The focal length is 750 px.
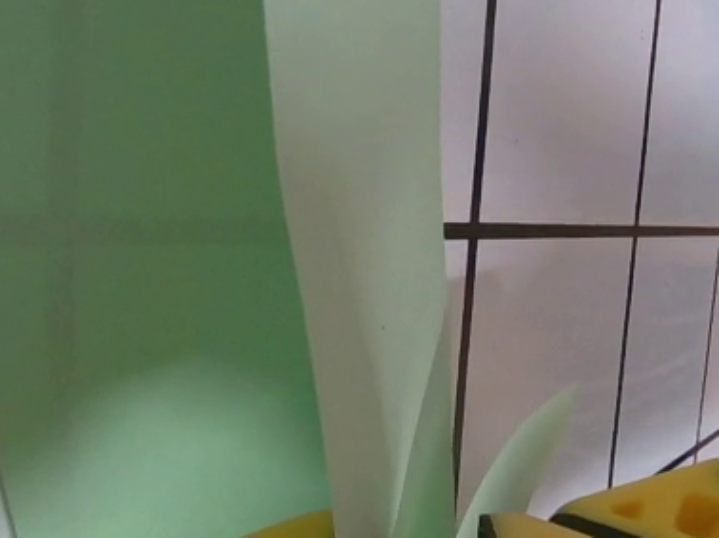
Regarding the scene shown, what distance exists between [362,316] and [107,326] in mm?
55

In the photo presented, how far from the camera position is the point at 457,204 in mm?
172

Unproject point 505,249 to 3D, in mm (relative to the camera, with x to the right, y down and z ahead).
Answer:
(37, -5, 190)

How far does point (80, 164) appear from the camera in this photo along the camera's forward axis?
0.345 ft

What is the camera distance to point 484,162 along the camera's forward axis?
0.178 meters

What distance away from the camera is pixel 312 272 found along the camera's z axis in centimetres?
14.0

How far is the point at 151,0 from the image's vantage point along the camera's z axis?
4.32 inches

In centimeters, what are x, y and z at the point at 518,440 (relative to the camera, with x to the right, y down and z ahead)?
(4.4, 4.8, 20.7)

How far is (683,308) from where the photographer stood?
300 millimetres

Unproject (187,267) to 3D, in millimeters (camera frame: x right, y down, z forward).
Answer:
(-27, 0, 120)

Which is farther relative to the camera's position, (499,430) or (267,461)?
(499,430)

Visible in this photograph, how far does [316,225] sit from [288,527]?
0.217 feet

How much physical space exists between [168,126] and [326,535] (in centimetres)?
6.5

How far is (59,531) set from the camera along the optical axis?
10.9 centimetres

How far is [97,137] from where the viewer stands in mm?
106

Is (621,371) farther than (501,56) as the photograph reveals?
Yes

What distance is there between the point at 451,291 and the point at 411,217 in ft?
0.081

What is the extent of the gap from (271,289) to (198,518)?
40 millimetres

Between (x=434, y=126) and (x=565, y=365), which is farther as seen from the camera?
(x=565, y=365)

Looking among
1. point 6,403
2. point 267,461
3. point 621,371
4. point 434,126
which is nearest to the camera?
point 6,403

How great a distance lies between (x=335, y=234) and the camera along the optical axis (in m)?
0.143

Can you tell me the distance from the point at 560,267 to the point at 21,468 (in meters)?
0.153

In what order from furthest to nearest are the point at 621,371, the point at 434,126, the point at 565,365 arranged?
the point at 621,371 > the point at 565,365 > the point at 434,126
